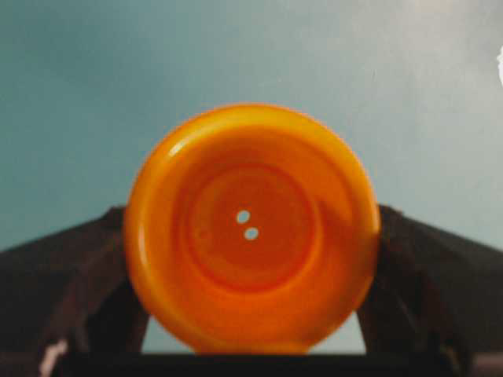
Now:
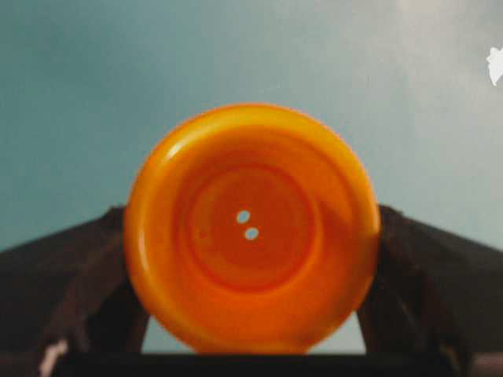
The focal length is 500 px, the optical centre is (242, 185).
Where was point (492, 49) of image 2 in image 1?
[501, 48]
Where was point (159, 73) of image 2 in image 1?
[158, 68]
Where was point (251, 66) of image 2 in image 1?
[252, 62]
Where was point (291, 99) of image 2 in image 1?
[293, 97]
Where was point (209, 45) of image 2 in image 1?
[210, 41]
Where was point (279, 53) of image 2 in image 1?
[282, 49]
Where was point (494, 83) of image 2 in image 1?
[502, 84]
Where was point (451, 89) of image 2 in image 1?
[457, 89]
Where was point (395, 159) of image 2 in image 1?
[399, 161]
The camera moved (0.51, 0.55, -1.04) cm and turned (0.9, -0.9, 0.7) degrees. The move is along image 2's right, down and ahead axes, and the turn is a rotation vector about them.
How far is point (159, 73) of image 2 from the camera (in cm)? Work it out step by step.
In image 1: (158, 68)
Lens distortion: small
Corrected for the turn = (158, 68) rotated by (-0.9, 0.9, -0.7) degrees = (165, 78)
Disparity in x = 165 - 159 = 6 px, too small to triangulate
Depth by eye: about 34.5 cm
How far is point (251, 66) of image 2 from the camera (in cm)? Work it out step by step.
In image 1: (252, 62)
Lens distortion: small
Corrected for the turn = (252, 62) rotated by (-0.9, 0.9, -0.7) degrees = (258, 70)
Disparity in x = 258 - 251 = 7 px, too small to triangulate
Depth by eye: about 35.0 cm
